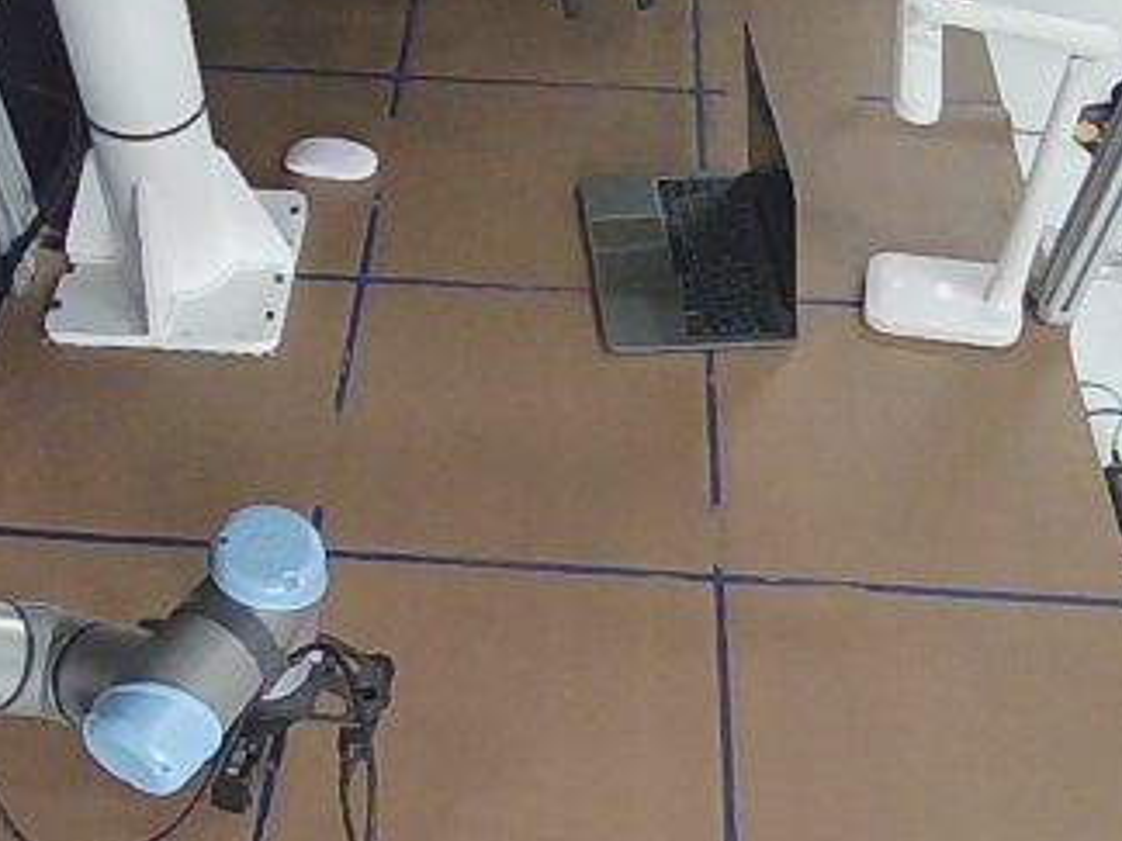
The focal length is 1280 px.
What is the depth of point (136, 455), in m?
1.32
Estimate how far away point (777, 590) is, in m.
1.23
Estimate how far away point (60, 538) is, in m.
1.26
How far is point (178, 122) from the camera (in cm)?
127.4
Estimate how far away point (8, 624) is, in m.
0.82
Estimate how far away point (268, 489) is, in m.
1.30
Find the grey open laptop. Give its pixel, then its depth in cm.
(711, 257), 149.5 cm
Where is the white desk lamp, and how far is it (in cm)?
(919, 299), 143.4 cm
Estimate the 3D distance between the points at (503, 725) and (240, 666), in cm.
37.9
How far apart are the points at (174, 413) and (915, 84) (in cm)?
78.5
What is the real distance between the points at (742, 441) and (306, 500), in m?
0.46
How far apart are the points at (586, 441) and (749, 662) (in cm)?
30.5
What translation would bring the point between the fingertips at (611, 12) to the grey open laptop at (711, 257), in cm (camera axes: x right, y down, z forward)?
13.4, 21.2, 16.4
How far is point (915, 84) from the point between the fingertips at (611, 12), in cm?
36.0
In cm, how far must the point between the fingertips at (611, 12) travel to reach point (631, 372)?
37.0
